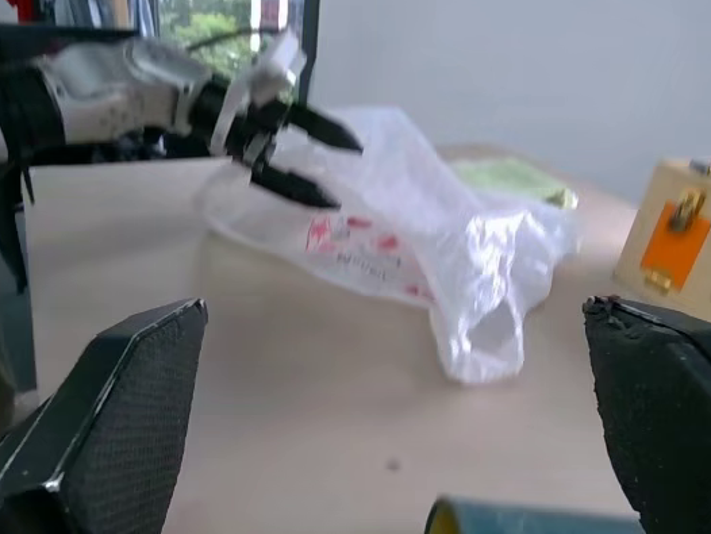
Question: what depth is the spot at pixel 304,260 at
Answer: 0.442 metres.

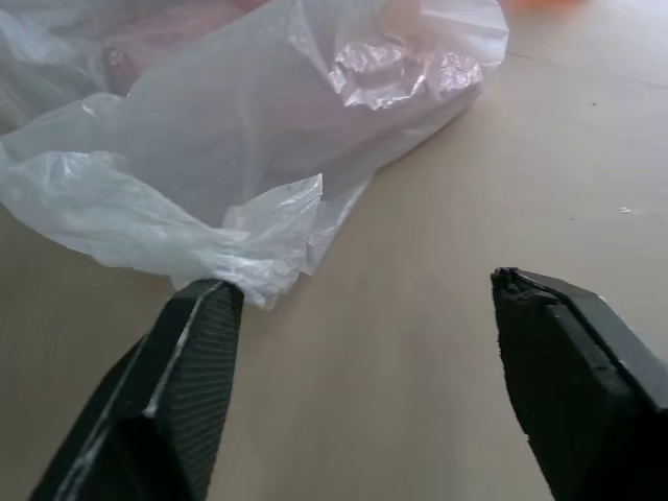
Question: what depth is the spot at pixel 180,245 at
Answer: 0.096 metres.

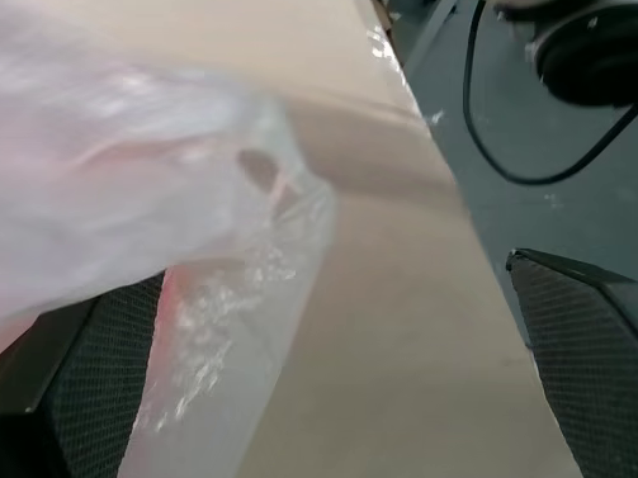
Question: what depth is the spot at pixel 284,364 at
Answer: 0.141 metres.

